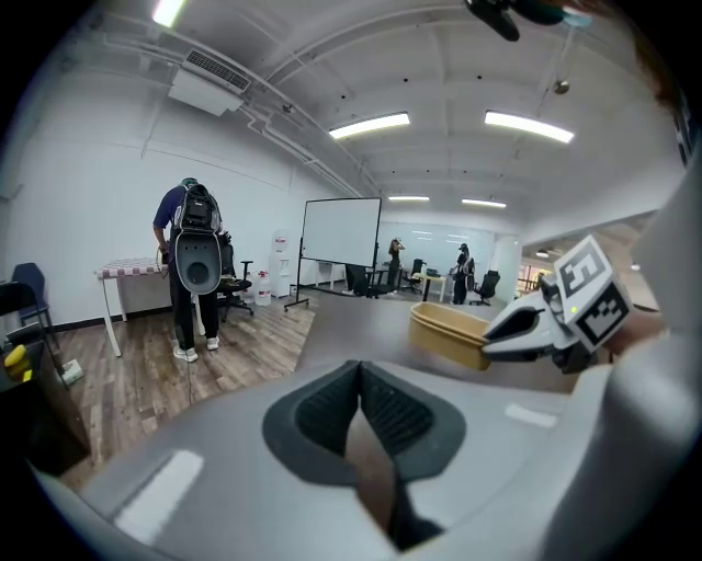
Tell me how far into the scene the spot at pixel x=505, y=268 sits, measured from the camera.

It's roughly 4.51 meters from the lens.

What distance separates the tray at x=450, y=328 from the spot at pixel x=444, y=273?

Roughly 5.85 meters in a straight line.

whats closer to the camera the spot at pixel x=316, y=285 or the spot at pixel x=471, y=334

I'd say the spot at pixel x=471, y=334.

Less than 0.6 meters between the lens and the tray at x=450, y=328?

yep

Now find how far the spot at pixel x=488, y=153 is from the spot at pixel x=341, y=210.

The distance is about 4.07 meters.

